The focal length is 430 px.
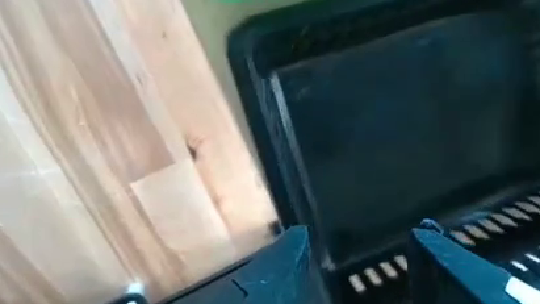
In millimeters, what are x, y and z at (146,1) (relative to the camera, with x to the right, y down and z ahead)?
(-79, -97, 292)

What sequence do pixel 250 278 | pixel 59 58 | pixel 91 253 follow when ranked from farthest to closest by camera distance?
1. pixel 91 253
2. pixel 59 58
3. pixel 250 278

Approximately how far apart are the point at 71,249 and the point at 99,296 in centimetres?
4.1

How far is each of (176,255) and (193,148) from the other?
82 millimetres

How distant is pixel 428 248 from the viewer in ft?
0.279

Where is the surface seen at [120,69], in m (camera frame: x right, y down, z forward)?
(-0.097, -0.054, 0.295)

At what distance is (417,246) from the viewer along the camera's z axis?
0.092m

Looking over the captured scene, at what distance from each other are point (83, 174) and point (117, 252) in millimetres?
60

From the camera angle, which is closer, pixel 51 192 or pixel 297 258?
pixel 297 258

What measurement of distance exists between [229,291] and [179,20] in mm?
259

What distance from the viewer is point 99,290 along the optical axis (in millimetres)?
317

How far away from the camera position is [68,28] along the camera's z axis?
0.935ft

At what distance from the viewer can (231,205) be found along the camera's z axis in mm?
327

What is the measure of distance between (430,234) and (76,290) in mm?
289

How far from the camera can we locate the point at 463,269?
0.074 metres

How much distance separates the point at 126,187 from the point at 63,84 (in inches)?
3.03

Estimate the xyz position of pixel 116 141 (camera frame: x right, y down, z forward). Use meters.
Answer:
(-0.103, -0.007, 0.302)

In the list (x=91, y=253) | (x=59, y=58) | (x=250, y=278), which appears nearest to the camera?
(x=250, y=278)

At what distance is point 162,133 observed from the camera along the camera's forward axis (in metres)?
0.308

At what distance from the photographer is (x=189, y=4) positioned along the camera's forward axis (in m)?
0.298

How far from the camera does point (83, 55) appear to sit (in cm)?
28.9

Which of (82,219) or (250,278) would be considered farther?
(82,219)

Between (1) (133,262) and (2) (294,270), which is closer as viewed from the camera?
(2) (294,270)
